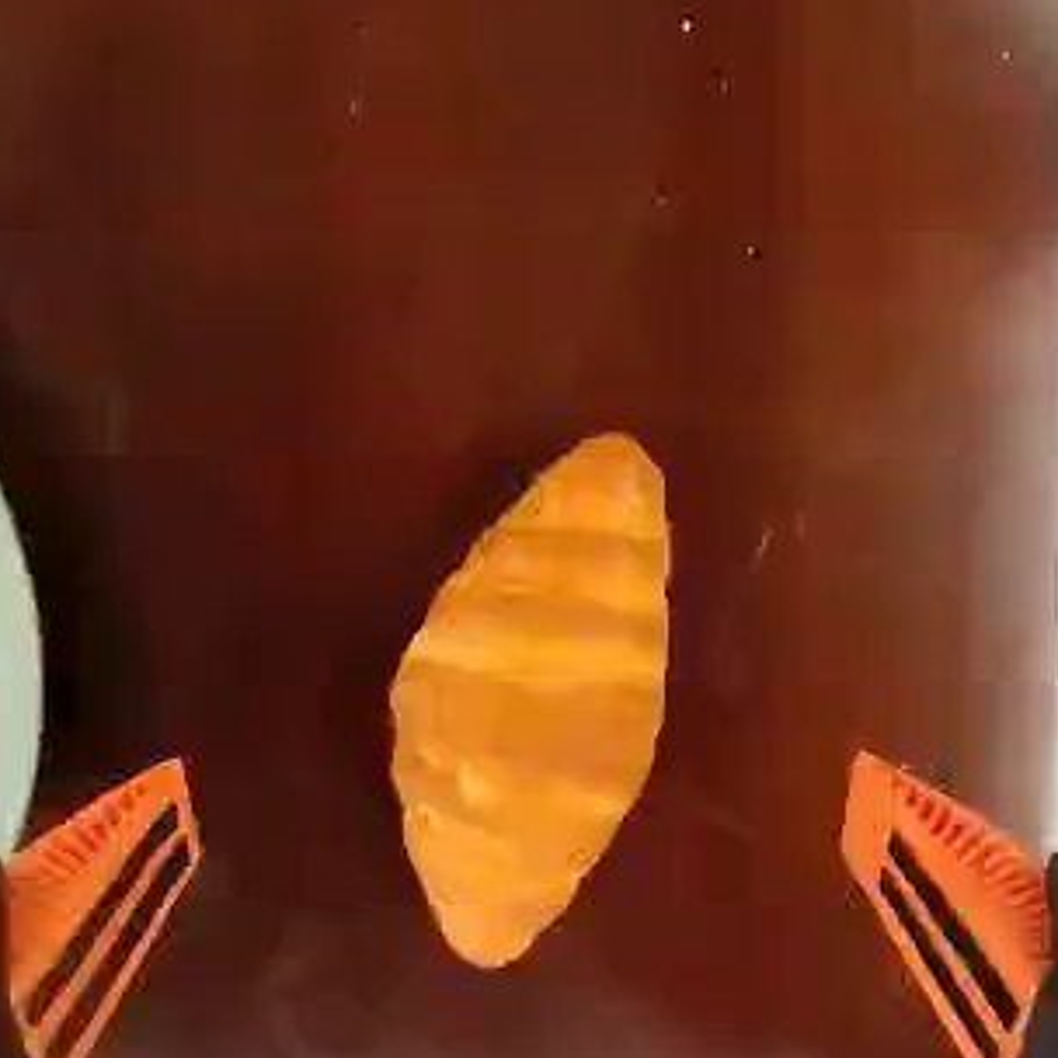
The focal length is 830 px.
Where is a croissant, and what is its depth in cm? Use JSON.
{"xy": [527, 694], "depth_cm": 19.1}
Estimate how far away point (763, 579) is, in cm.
22.8
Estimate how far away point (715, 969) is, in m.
0.24
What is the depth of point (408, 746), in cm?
20.4
